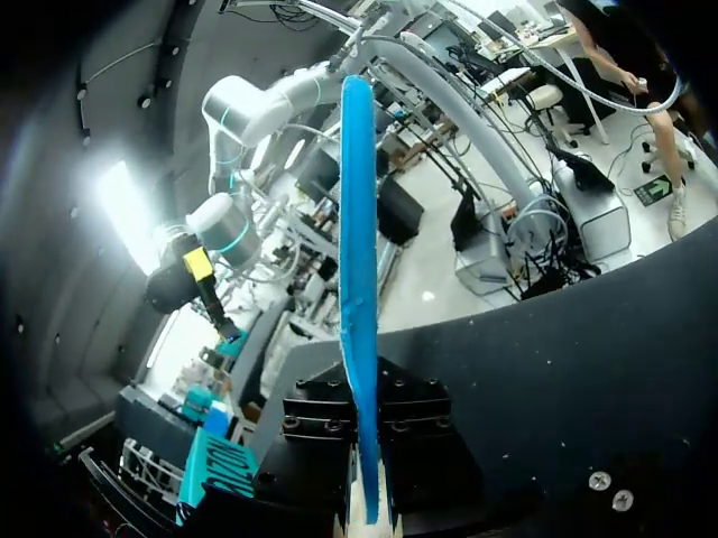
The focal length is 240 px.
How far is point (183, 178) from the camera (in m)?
2.49
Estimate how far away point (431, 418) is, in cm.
7.1
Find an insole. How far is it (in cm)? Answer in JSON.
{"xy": [359, 281], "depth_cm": 7.5}
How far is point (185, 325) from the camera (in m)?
3.82
